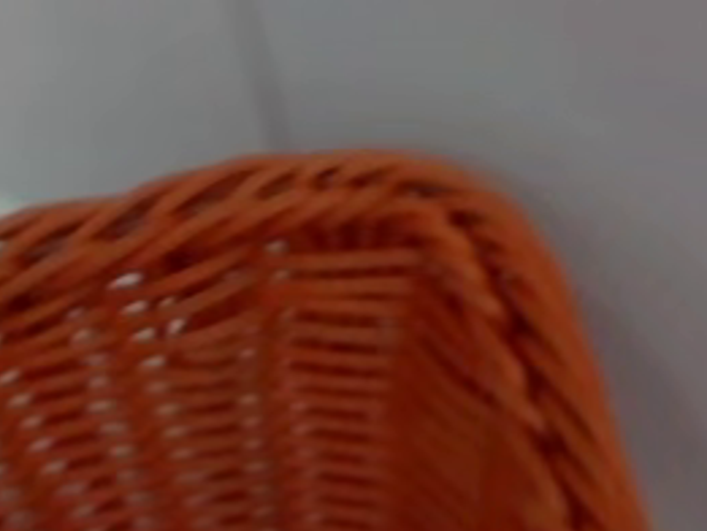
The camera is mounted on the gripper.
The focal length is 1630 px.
1. how far apart the spot at column 112, row 526 and the spot at column 364, row 166
Answer in cm. Digits only.
11.0
2. how far apart the spot at column 516, row 12 and the spot at column 572, row 125
Answer in cm. Digits only.
2.4
3. does the spot at column 572, row 125 exceed 20 cm in distance from the camera
Answer yes or no.
Yes.
4. Please compare the spot at column 516, row 12 and the spot at column 364, row 166 and say which is nearer to the camera.
spot at column 516, row 12
5. What distance is the spot at column 112, row 526 from the camera at? Answer in cm. Digits only.
36.7
